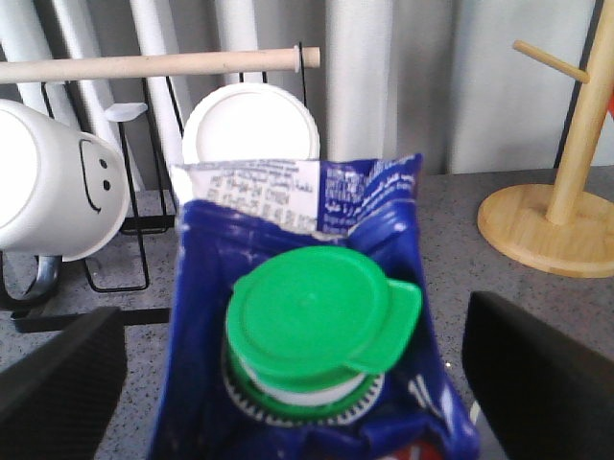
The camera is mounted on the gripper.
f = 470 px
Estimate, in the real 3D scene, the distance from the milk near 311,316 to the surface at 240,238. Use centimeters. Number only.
2.7
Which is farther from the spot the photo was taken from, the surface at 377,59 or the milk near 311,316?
surface at 377,59
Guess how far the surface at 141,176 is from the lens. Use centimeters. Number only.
51.5
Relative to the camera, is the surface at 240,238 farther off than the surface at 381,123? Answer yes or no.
No
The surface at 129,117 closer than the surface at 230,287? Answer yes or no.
No
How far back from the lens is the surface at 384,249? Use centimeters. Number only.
9.6
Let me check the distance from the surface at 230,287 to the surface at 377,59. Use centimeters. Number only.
39.0
